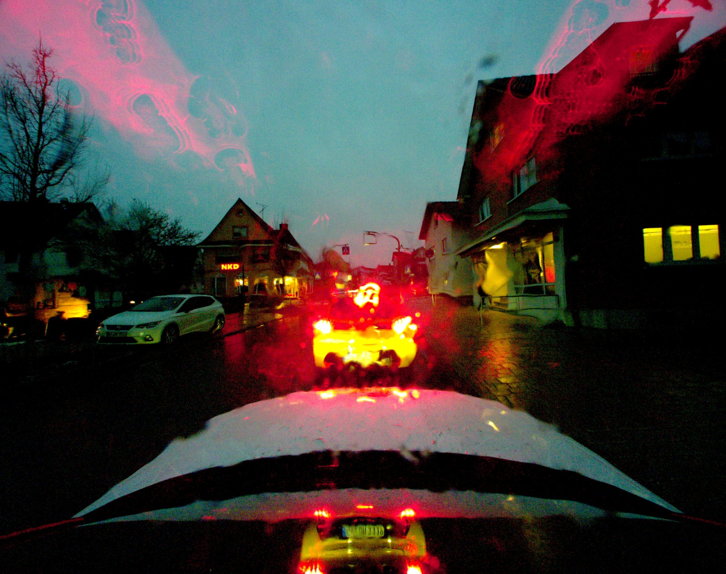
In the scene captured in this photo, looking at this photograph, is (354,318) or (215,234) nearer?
(354,318)

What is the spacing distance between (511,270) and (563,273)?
3064 millimetres

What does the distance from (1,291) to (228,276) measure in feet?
58.3

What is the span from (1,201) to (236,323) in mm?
8210

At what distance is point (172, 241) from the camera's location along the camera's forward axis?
49.3 ft

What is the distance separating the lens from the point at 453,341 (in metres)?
7.08

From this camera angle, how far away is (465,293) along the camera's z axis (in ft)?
69.3

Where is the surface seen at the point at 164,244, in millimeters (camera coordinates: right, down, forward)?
(-10930, -2155, 14594)

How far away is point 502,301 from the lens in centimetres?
1344

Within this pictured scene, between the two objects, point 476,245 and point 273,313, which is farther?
point 273,313

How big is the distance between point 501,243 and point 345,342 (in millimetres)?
10296

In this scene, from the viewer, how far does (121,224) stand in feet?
48.6

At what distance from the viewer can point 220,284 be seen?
110 feet

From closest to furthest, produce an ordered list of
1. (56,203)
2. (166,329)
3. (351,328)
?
(351,328) < (56,203) < (166,329)

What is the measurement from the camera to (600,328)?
8175 millimetres

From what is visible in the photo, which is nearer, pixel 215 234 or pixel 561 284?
pixel 561 284

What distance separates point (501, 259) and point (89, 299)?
17.9m

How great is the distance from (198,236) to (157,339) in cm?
1113

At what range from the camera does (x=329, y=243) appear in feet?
94.8

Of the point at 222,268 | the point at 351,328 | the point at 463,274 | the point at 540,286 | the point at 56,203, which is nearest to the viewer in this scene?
the point at 351,328

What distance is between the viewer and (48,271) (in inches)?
943

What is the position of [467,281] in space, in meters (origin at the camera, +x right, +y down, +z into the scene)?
(7.77, -0.30, 21.14)

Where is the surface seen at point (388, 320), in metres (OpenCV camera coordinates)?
(0.33, 0.57, 4.41)
